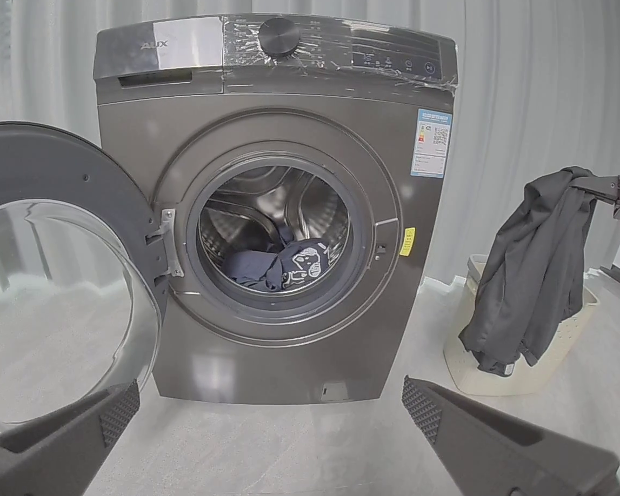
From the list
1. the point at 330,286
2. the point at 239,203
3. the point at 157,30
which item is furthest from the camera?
the point at 239,203

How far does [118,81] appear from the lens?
13.09 inches

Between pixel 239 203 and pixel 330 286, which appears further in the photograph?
pixel 239 203

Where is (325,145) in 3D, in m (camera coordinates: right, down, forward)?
(0.027, -0.166, 0.443)

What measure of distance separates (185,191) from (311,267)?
15.36 inches

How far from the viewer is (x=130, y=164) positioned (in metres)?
0.397

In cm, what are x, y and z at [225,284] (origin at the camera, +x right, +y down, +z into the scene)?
(-17.9, 7.9, 58.0)

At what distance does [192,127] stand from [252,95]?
105 mm

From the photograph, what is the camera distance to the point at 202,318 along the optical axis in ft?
1.793

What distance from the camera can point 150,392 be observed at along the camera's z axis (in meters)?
0.656

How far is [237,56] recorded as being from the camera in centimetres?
34.8

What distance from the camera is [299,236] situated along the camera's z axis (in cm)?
80.8

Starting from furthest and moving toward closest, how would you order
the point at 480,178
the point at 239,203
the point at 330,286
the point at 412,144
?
1. the point at 480,178
2. the point at 239,203
3. the point at 330,286
4. the point at 412,144

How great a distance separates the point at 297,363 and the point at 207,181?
0.445 m

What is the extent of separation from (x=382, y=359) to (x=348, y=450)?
0.788 ft

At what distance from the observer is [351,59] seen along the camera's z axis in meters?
0.373

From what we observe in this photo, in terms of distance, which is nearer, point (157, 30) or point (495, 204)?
point (157, 30)

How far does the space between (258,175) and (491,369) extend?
0.797 m

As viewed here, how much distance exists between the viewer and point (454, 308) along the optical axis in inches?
47.08

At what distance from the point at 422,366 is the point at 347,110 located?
827 millimetres

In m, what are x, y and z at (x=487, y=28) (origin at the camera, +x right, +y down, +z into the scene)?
(0.751, -0.864, 0.860)

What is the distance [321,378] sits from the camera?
0.657 m

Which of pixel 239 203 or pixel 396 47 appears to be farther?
pixel 239 203
